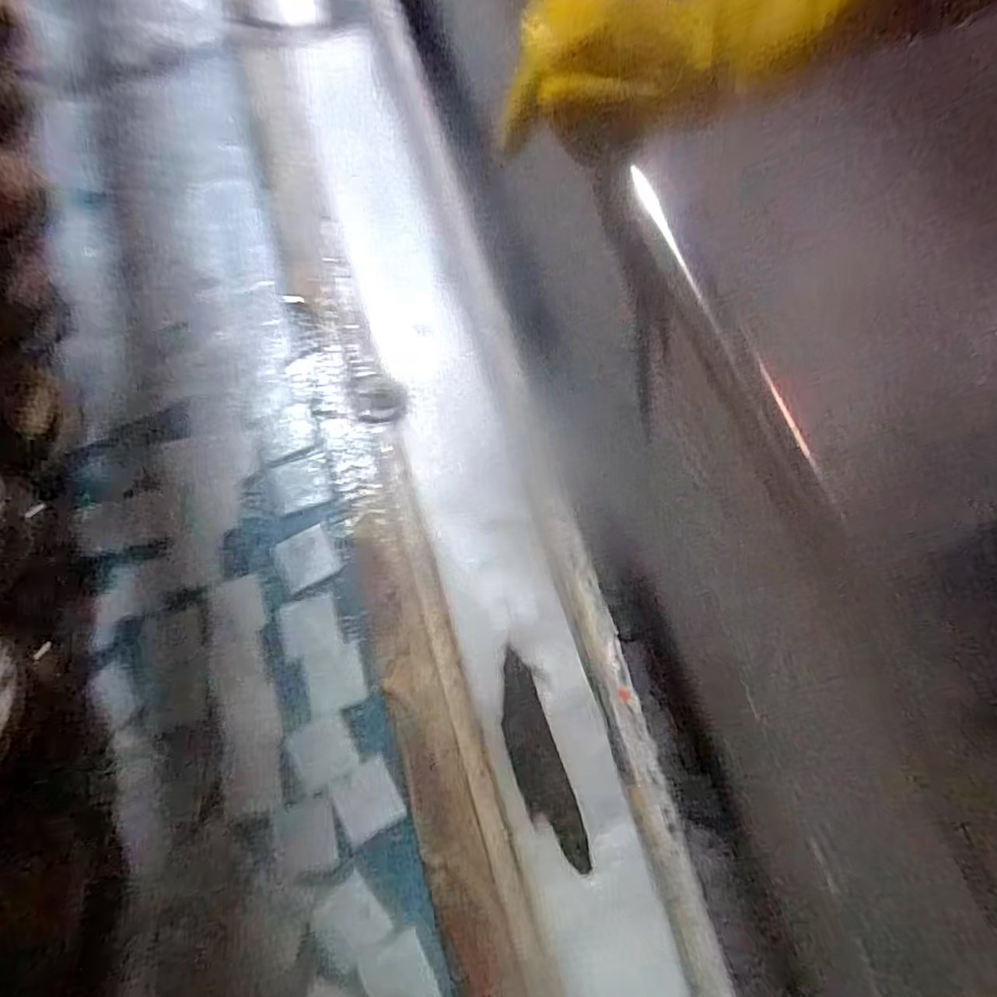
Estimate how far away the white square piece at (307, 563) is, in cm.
53.0
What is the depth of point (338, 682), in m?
0.497
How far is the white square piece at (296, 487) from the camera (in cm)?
54.9
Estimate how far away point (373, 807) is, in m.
0.470
